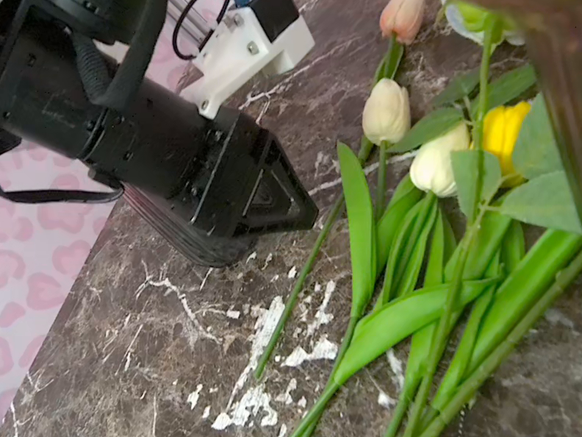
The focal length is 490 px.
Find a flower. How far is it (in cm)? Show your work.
Pixel: (429, 173)
Edges: (430, 191), (447, 132)
Apparent span = √((447 − 430)² + (191 − 132)²) = 61 px
Actual span ≈ 3.6 cm
Distance from the camera = focal length × actual span / apparent span = 490 × 3.6 / 61 = 28.9 cm
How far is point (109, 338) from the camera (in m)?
0.57
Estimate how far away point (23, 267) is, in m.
0.76
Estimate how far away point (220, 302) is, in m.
0.45
